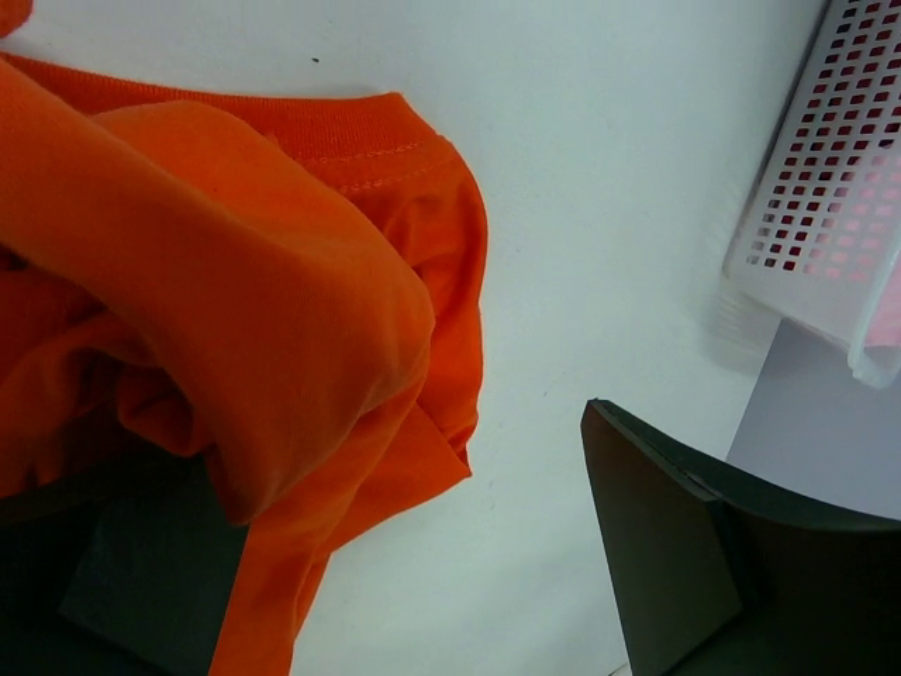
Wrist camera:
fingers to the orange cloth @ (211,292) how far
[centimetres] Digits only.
8
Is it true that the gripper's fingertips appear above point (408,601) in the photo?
yes
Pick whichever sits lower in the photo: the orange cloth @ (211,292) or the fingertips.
the fingertips
